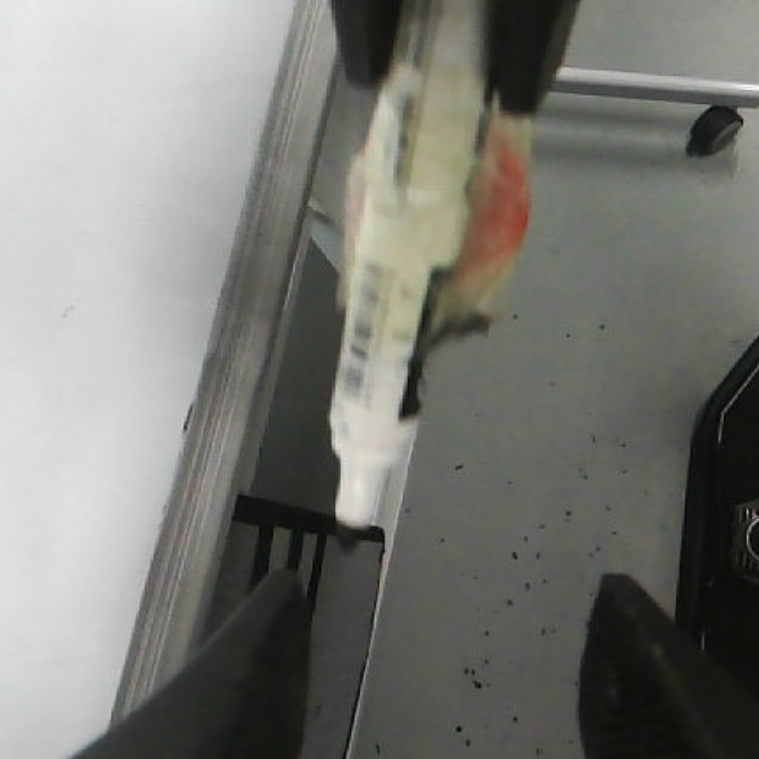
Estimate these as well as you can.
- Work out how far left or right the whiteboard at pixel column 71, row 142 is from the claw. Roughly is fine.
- left 10 centimetres
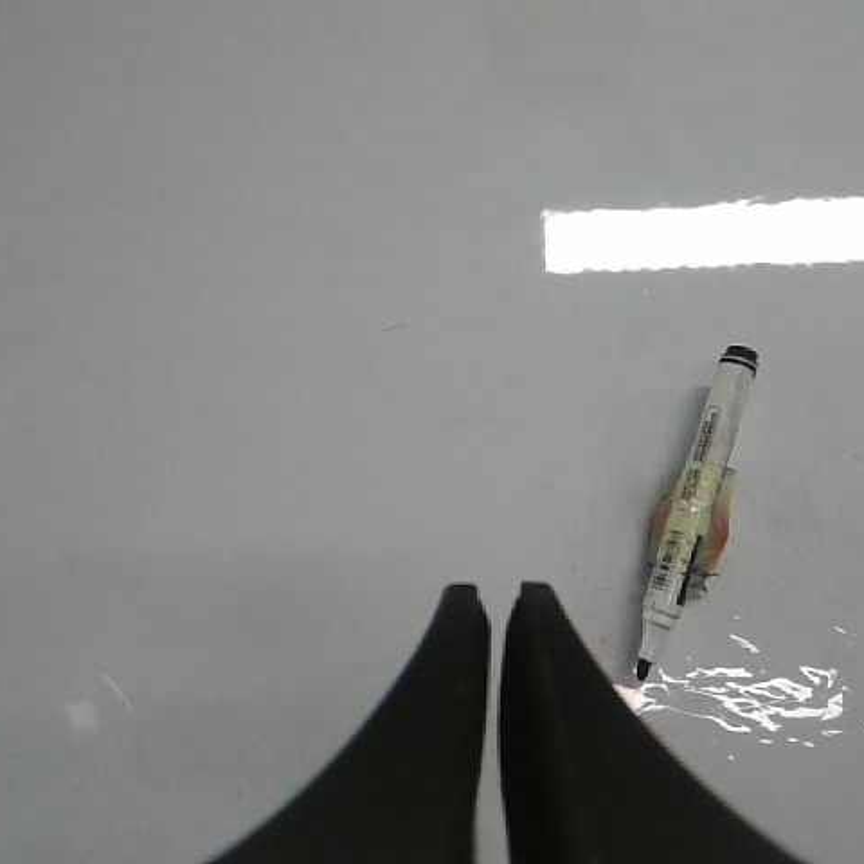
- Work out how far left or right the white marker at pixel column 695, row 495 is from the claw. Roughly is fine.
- right 8 centimetres
